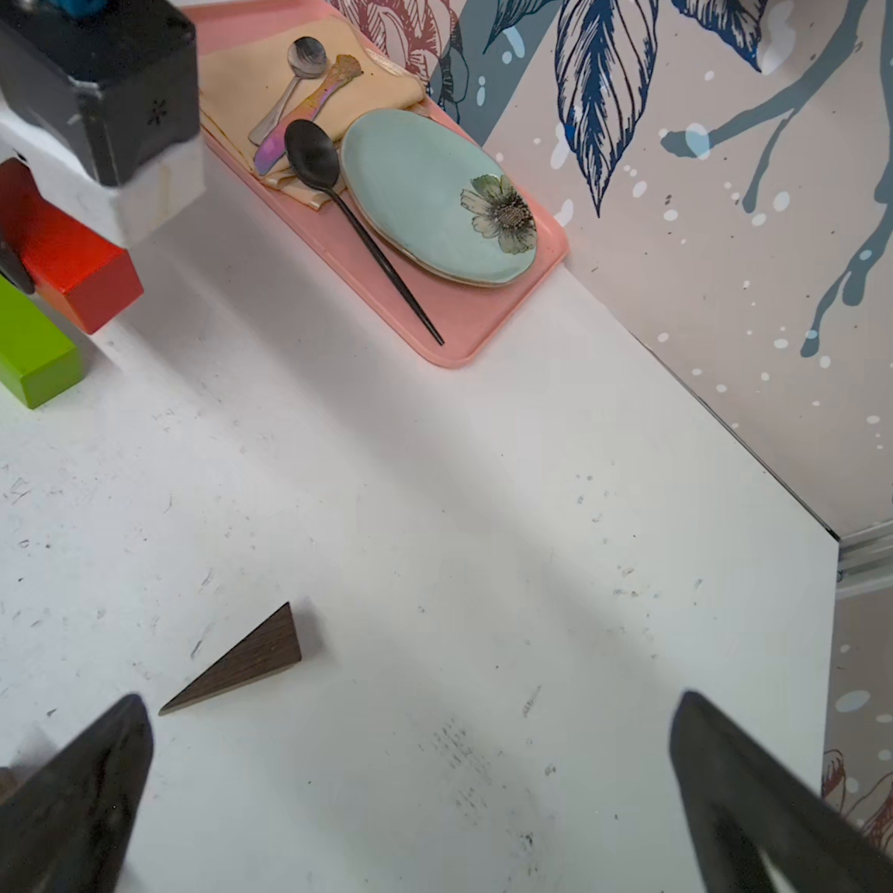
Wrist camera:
To grasp the red brick @ (67, 260), the jaws have to slide left.
Looking down the gripper's axis, the fingertips are behind the red brick @ (67, 260) by 138 millimeters.
Moving straight along its axis, the tool tip reaches the level of the dark brown wedge @ (250, 664) after 99 millimeters.
Measured left/right from the fingertips, the dark brown wedge @ (250, 664) sits 74 millimeters left.
